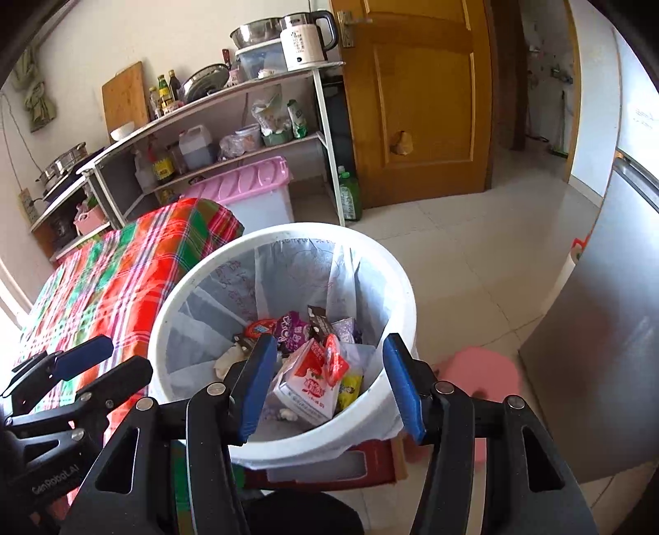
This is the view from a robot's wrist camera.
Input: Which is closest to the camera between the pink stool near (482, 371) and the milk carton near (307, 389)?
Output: I'd say the milk carton.
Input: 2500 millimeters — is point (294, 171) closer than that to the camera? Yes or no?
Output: yes
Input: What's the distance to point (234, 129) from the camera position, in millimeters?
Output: It's 1098 millimeters away.
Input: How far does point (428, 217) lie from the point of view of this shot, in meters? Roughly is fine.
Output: It's 1.13 meters away.
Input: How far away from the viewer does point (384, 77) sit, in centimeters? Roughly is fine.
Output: I'd say 79 centimeters.
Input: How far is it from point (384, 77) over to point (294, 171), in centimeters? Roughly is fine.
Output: Best guess: 71 centimeters.
